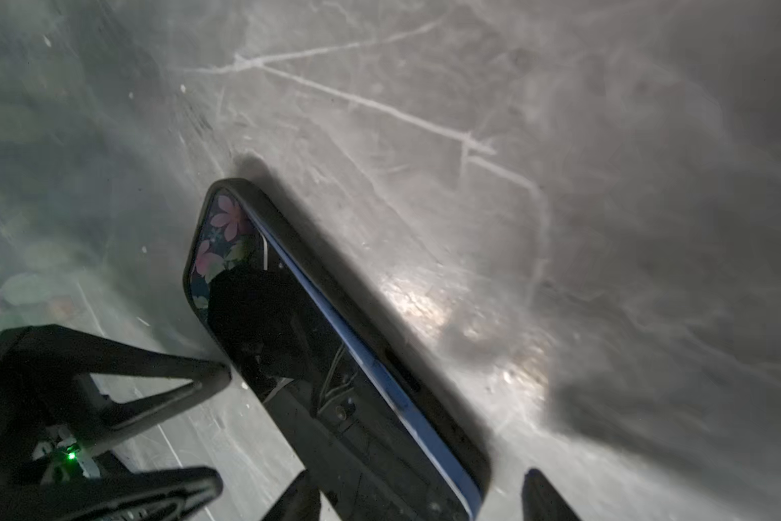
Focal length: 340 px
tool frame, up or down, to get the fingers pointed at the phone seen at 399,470 Go down.
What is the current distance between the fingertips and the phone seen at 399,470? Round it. Roughly 1 inch.
